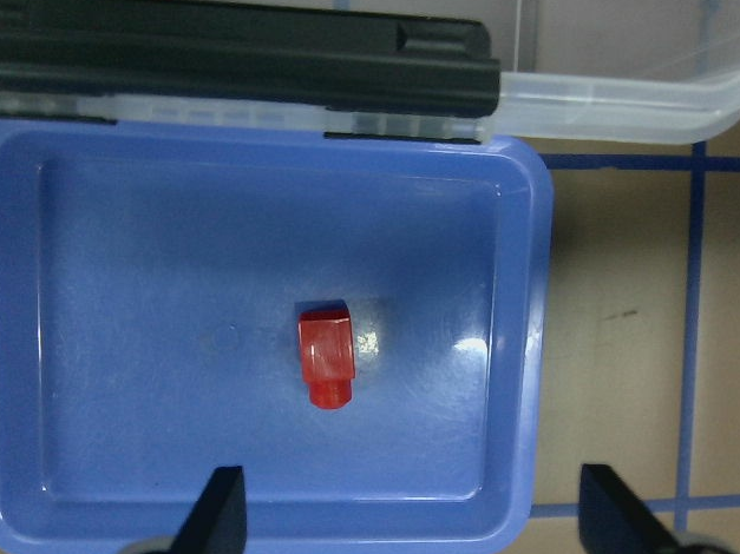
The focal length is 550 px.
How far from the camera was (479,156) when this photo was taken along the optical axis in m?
0.32

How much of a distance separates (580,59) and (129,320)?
1.073 feet

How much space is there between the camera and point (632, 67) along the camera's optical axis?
0.35 metres

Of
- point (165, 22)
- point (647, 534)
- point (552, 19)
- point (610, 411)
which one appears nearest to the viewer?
point (647, 534)

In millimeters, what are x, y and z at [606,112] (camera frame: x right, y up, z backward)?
(79, 55, -181)

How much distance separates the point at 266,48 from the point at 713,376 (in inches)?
14.52

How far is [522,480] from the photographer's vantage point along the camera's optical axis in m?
0.34

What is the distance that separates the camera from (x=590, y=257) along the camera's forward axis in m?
0.36

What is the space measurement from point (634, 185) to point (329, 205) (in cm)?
20.1

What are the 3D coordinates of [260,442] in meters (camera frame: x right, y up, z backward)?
(-0.070, -0.106, -0.351)

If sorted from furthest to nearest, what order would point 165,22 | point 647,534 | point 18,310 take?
point 18,310 > point 165,22 > point 647,534

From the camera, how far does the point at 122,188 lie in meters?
0.33

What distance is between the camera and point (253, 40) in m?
0.17

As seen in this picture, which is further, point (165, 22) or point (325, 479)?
point (325, 479)

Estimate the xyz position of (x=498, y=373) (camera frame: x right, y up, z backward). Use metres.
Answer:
(0.084, -0.063, -0.354)

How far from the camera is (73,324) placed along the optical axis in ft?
1.09

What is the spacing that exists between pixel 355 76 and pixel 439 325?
215mm

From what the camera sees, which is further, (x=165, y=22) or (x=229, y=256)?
(x=229, y=256)

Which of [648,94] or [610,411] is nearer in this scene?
[648,94]

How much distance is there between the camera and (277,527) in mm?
339

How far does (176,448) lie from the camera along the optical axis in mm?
346

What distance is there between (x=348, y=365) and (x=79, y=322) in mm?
166

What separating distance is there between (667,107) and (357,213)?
19.6 centimetres
